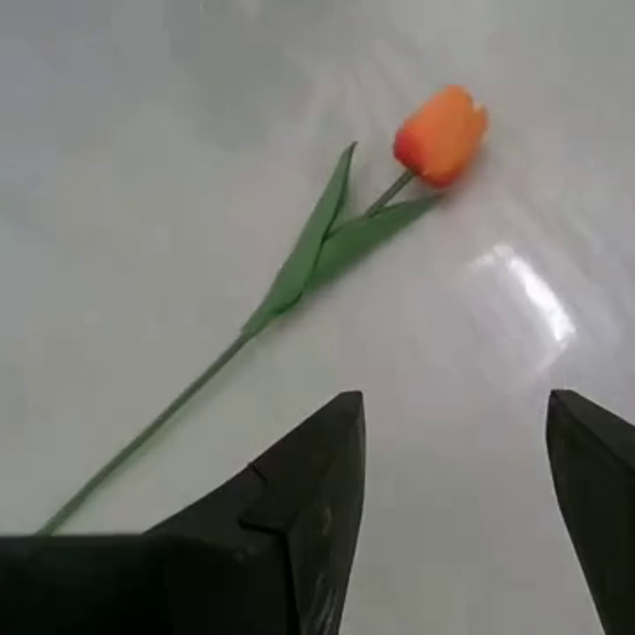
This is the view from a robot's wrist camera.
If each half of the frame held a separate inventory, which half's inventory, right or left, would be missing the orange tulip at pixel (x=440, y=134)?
left

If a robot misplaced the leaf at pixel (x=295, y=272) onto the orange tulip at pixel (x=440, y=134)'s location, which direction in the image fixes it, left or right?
left

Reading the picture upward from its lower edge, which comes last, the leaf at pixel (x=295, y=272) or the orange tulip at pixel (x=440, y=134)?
the orange tulip

